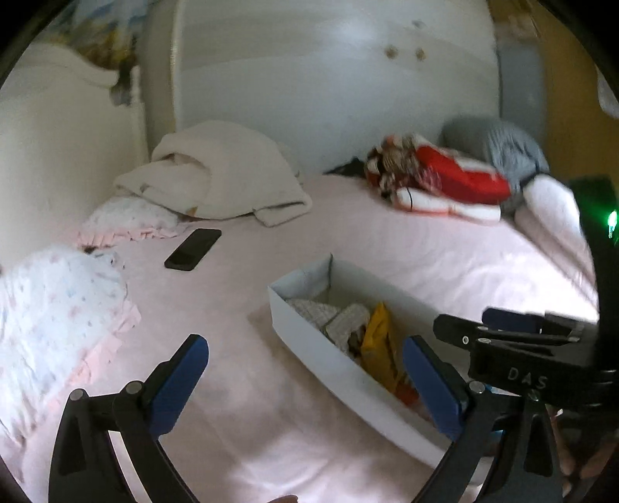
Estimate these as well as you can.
Estimate how far from the lens the red patterned quilt seen at [445, 182] is.
~22.8 in

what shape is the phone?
it's a flat rectangle with rounded corners.

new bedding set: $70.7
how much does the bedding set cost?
$70.7

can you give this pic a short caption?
open box and phone on a bed

How far is it from the black phone seen at [194, 250] over to point [373, 198]?
~24.2 in

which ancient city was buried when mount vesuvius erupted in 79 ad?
pompeii

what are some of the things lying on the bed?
a phone, a white box, pillows and blankets

Determine whether the yellow packet seen at [377, 348] is positioned farther from the camera than the black phone seen at [194, 250].
no

